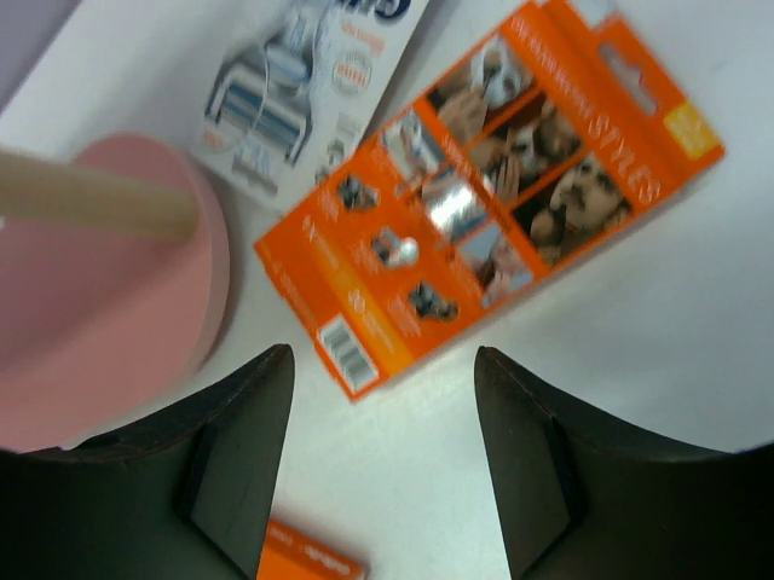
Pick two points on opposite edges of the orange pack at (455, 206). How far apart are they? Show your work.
True size ≈ 19.3 cm
Edge pixels: (302, 322), (653, 59)
Size in pixels = sqrt((653 - 302)^2 + (322 - 59)^2) = 439 px
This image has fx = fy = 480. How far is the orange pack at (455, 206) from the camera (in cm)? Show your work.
Depth = focal length * true size / size in pixels = 480 * 19.3 / 439 = 21.1 cm
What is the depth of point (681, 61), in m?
0.20
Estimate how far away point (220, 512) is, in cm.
8.7
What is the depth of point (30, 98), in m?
0.40
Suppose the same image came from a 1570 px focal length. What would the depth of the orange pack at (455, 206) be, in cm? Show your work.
Depth = focal length * true size / size in pixels = 1570 * 19.3 / 439 = 69.0 cm
